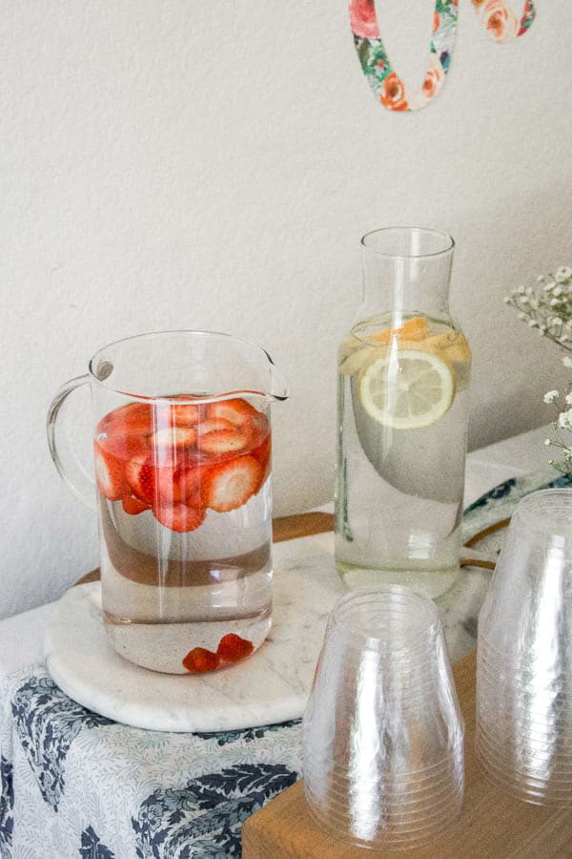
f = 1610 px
> need distance the spot at pixel [511, 709] to the sliced strawberry at [232, 483]
Use cm. Return JSON.
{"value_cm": 23.0}
> Say the depth of the lemon slice at [407, 388]. Use cm. Return JSON.
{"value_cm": 109.5}
> Give the depth of the glass pitcher at [401, 419] relative to the camera. Use cm. Return JSON.
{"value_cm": 110.4}
> Please estimate how far the glass pitcher at [401, 419] lies from the infused water pitcher at [179, 494]. Use cm. Return JSON.
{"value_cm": 18.7}
> Please report the distance between the lens and the sliced strawberry at [232, 483]. Use cm. Return JSON.
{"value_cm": 101.0}
